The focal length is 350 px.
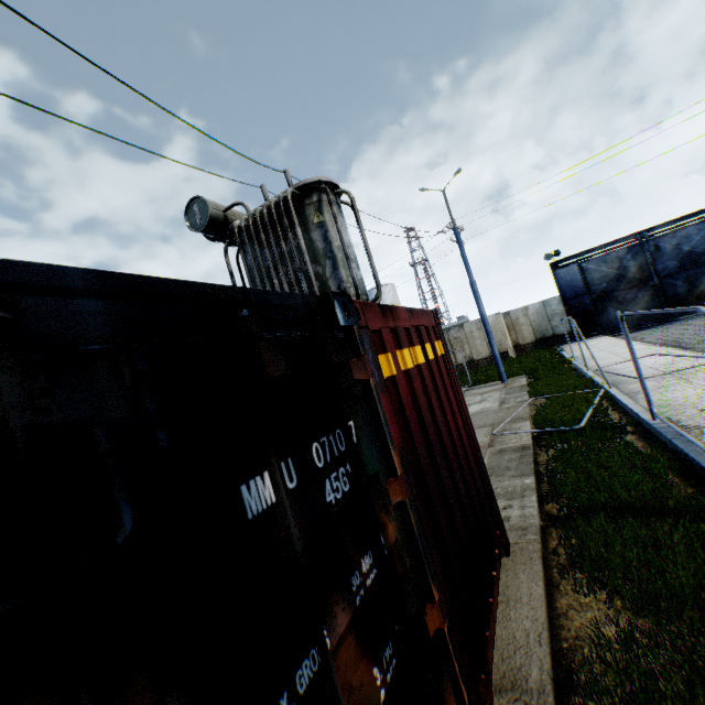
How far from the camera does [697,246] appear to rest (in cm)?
2272

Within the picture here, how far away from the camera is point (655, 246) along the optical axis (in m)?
23.6

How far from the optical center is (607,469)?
18.0 ft

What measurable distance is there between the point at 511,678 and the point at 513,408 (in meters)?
9.37

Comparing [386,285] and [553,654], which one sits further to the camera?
[386,285]

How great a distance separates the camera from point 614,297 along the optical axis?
24.8m

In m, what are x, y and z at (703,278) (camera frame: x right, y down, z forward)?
(22.63, -4.80, 22.73)

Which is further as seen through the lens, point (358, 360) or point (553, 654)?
point (553, 654)

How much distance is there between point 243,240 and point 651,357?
46.4 feet

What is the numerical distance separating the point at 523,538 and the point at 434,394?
2.55m

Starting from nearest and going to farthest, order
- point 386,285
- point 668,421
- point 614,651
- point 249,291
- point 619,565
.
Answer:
point 249,291 < point 614,651 < point 619,565 < point 668,421 < point 386,285

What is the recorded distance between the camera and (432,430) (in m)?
2.95

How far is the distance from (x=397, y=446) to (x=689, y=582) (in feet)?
9.82

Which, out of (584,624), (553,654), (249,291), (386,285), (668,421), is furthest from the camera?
(386,285)

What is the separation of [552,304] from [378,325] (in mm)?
28283

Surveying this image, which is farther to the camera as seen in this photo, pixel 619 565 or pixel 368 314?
pixel 619 565

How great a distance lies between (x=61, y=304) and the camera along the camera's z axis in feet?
2.68

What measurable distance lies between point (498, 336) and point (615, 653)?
79.0 ft

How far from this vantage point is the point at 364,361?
6.68 feet

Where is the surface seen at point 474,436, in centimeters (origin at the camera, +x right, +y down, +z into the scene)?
(147, 102, 425)

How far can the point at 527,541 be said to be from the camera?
4.27 metres

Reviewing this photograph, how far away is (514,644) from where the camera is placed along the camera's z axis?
2.95m

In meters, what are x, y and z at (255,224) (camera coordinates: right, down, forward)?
(-2.15, -2.83, 7.76)
